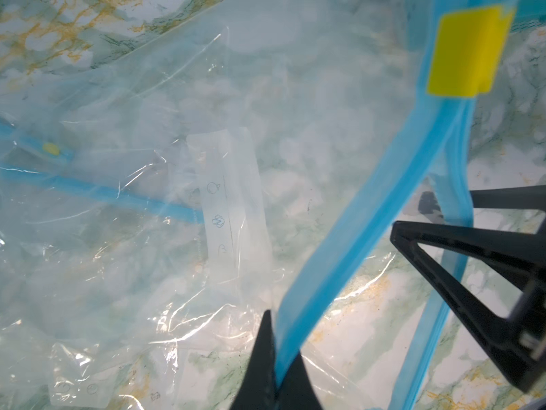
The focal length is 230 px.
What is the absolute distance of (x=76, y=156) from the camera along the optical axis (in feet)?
0.702

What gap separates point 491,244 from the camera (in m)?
0.105

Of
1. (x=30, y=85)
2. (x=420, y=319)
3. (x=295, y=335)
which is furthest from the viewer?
(x=420, y=319)

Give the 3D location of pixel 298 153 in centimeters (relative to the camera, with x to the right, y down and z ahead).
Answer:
(2.7, -5.1, 23.7)

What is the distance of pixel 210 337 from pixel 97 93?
249 mm

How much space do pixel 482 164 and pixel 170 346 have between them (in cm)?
38.2

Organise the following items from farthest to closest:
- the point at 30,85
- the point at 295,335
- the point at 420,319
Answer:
1. the point at 420,319
2. the point at 30,85
3. the point at 295,335

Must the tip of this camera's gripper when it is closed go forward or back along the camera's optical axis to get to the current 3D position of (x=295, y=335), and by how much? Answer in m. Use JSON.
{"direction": "back", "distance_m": 0.019}

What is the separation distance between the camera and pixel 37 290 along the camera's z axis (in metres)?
0.215

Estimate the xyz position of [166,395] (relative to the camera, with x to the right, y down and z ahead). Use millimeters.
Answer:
(-104, 173, 232)

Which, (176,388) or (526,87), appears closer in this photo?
(176,388)

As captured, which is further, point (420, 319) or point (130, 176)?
point (420, 319)

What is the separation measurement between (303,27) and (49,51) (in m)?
0.249

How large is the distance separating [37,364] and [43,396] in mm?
28

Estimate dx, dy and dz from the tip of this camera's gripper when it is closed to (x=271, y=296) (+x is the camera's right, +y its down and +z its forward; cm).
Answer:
(0.0, 4.2, 14.2)

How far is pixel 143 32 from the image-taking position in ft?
0.710

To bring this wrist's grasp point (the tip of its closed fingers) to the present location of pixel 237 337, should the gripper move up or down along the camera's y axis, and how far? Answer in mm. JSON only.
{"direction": "down", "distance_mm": 79}

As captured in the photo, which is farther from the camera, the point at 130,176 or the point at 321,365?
the point at 321,365

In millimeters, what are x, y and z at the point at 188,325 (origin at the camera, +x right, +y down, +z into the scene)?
(-83, 110, 232)

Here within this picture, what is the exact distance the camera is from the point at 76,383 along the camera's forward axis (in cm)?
22.2

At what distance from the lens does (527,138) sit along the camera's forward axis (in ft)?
0.876

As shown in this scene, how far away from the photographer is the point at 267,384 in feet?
0.207

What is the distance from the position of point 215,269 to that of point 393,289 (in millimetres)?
192

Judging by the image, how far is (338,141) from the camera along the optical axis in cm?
24.2

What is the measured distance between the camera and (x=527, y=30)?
26.3cm

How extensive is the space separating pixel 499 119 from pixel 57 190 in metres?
0.475

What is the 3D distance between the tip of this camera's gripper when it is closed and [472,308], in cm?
10.3
